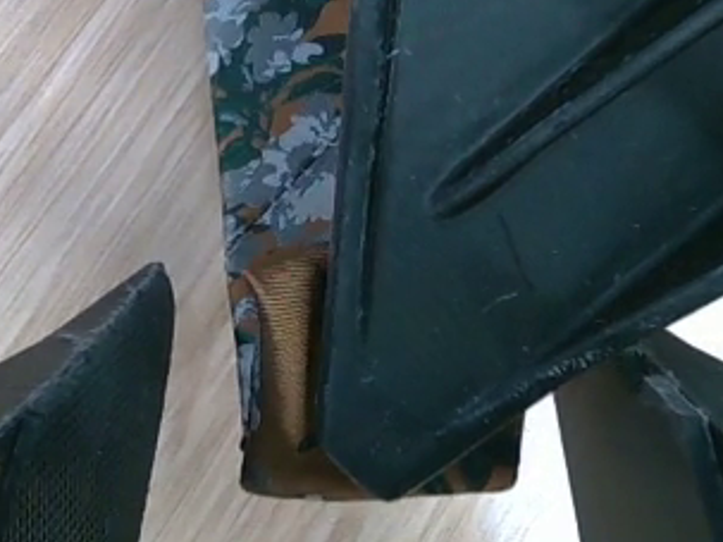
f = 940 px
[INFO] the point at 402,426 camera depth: 10.4 cm.
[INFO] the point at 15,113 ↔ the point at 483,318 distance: 14.0 cm.
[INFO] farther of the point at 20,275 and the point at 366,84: The point at 20,275.
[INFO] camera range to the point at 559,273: 9.5 cm.
